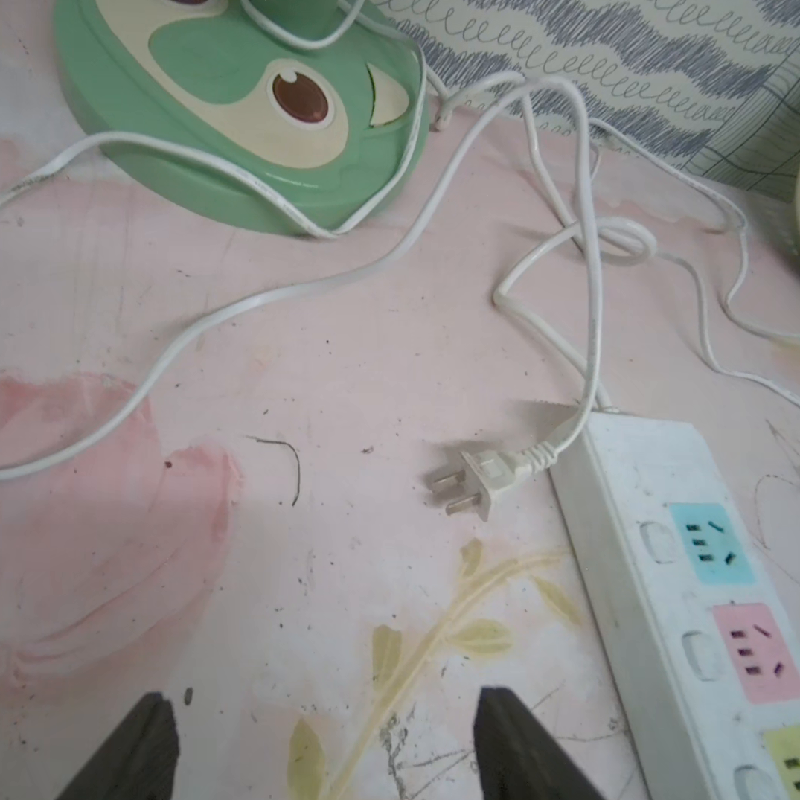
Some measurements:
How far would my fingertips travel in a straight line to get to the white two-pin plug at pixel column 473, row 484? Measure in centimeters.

13.8

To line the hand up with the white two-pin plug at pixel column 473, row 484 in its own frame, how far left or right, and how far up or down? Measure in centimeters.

6.3 right, 2.6 down

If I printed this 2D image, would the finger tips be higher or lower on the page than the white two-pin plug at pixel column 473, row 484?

lower

